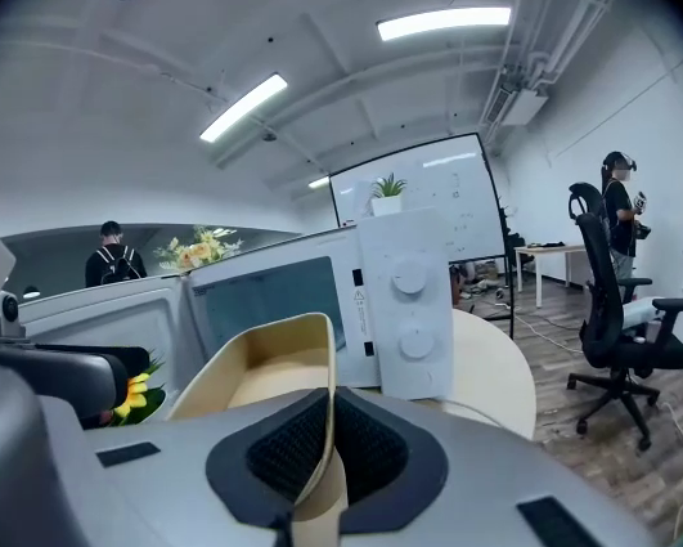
**delta depth pixel (454, 160) vs pixel (314, 254)? (in centimeters)**
93.0

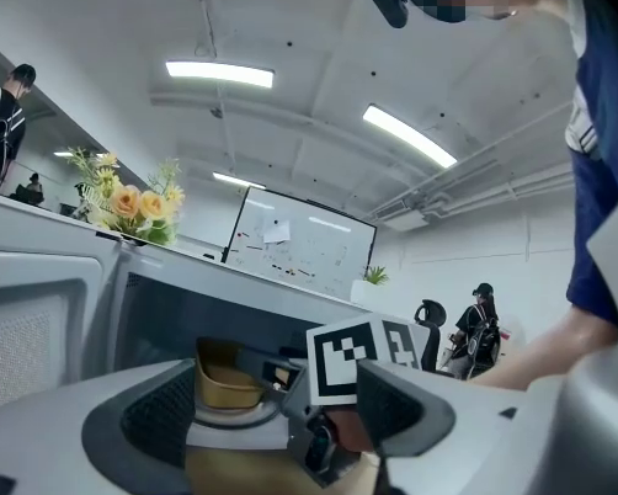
**delta depth pixel (358, 176) vs pixel (319, 110)? (in centimeters)**
125.1

